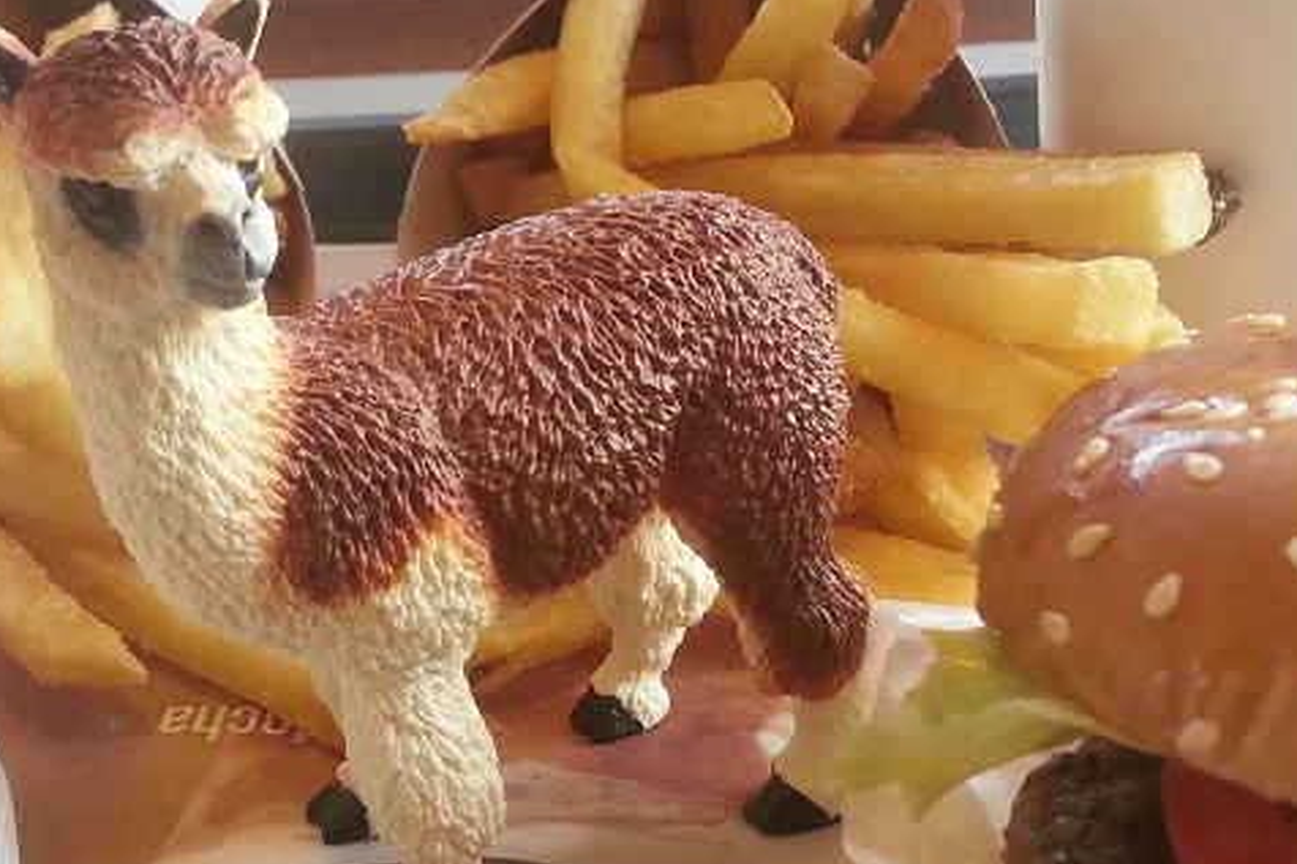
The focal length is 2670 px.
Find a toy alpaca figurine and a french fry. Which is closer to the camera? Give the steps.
Toy alpaca figurine: pixel (437, 437), depth ≈ 21.6 cm
French fry: pixel (971, 194), depth ≈ 26.3 cm
Depths: 21.6 < 26.3
Closer: toy alpaca figurine
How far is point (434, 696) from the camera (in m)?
0.222
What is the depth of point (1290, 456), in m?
0.196
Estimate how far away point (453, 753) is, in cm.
22.3
